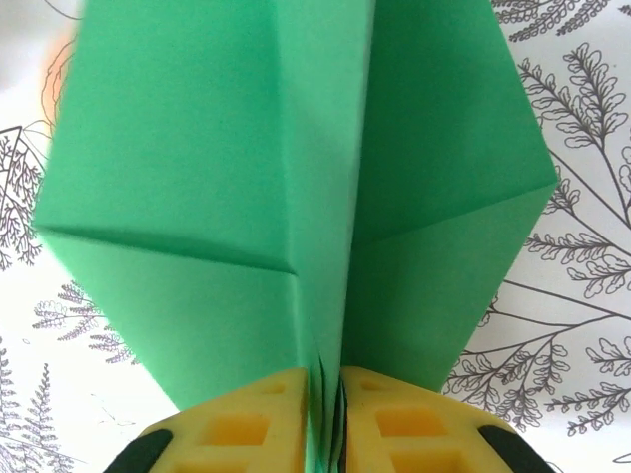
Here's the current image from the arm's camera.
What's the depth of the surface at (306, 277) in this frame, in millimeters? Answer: 76mm
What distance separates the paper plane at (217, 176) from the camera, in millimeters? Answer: 76mm
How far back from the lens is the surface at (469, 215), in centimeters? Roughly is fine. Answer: 8cm
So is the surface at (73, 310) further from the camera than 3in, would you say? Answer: yes
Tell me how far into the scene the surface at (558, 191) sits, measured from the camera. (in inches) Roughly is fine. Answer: 3in
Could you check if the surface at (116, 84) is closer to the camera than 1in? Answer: no
